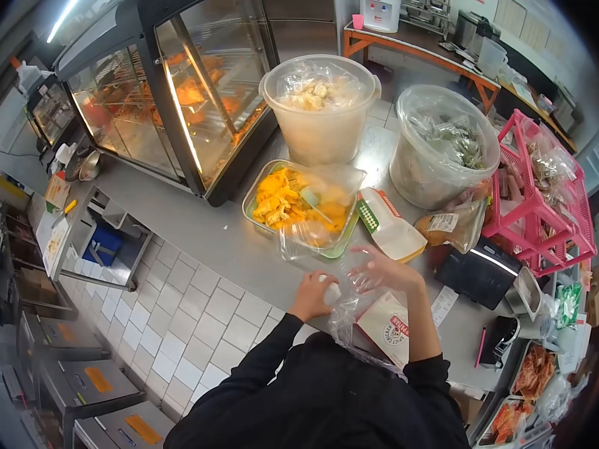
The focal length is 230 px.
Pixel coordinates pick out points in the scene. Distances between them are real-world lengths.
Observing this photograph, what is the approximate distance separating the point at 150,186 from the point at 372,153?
2.767 ft

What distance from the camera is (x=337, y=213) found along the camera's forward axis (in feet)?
2.029

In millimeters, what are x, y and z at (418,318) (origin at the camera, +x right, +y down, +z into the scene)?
(219, 167, 353)

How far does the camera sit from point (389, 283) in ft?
1.301

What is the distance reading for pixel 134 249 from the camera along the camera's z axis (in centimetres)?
133.9

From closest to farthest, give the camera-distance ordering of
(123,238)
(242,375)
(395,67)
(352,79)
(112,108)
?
(242,375) < (352,79) < (112,108) < (123,238) < (395,67)

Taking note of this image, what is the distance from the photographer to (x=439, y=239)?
0.492 m

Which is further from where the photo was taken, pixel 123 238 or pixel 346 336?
pixel 123 238

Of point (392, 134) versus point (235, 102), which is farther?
point (392, 134)

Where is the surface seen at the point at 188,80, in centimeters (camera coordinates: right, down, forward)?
(-26.2, -35.6, 43.2)

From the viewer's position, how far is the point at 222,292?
1.360 meters

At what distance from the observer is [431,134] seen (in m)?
0.478

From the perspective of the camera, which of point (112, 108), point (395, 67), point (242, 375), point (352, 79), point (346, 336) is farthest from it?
point (395, 67)

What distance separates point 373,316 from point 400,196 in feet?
1.201

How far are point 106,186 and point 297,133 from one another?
98.5cm

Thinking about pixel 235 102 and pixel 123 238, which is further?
pixel 123 238

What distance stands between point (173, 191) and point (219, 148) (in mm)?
300

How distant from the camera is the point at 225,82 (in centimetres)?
49.3

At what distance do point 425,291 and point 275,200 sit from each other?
43.1 cm

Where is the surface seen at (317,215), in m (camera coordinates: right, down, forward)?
(0.048, -0.024, 0.606)

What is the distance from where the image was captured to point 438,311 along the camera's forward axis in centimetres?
51.3

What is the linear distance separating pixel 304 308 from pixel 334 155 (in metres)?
0.421

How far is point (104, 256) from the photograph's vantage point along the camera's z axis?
1187 mm
